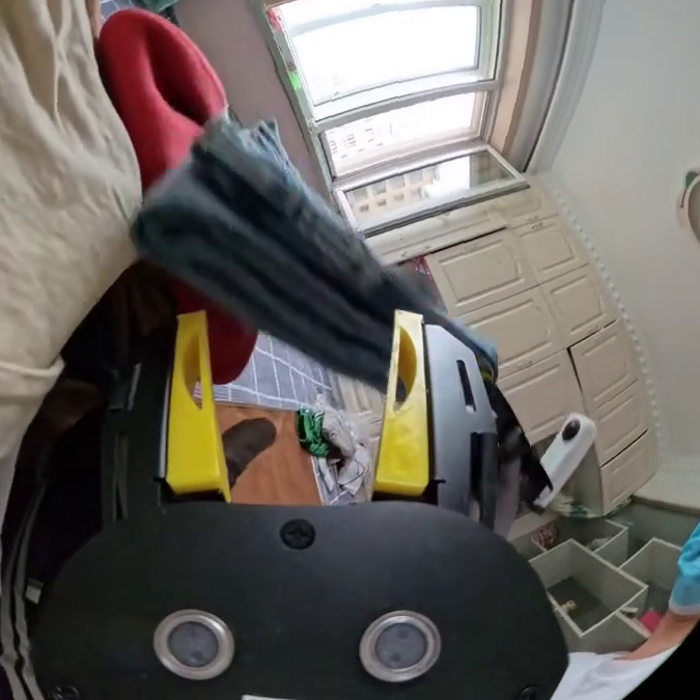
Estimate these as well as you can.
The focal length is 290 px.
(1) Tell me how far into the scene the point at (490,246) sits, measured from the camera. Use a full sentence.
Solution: The point at (490,246) sits 308 centimetres from the camera.
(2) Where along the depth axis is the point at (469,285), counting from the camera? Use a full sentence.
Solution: The camera is separated from the point at (469,285) by 310 centimetres.
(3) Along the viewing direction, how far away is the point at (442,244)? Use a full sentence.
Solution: The z-distance from the camera to the point at (442,244) is 318 centimetres.
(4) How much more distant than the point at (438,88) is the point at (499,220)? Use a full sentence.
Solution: Along the optical axis, the point at (499,220) is offset behind the point at (438,88) by 84 centimetres.
